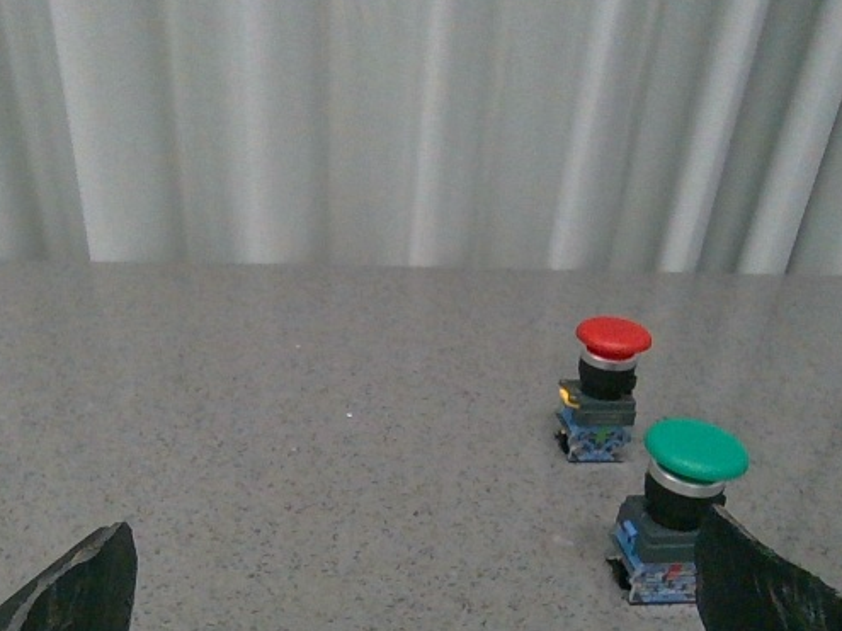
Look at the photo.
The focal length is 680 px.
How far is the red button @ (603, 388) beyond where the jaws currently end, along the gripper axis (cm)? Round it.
That'd be 25 centimetres.
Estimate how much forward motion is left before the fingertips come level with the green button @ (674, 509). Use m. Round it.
Roughly 0.14 metres.
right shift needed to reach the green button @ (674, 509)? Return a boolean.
true
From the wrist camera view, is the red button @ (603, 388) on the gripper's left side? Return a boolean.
false
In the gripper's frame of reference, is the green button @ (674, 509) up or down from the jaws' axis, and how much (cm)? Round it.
Move 11 centimetres down.
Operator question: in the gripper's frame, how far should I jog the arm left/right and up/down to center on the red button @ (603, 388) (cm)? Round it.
Go 13 centimetres right and 11 centimetres down.
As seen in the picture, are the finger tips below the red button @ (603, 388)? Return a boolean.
True.
